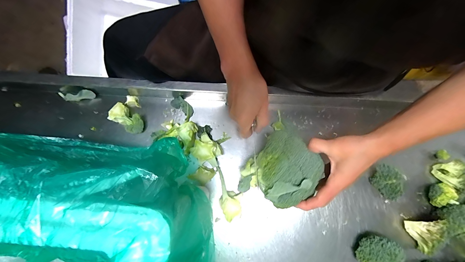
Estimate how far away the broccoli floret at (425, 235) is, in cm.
36.1
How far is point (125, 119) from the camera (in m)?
0.405
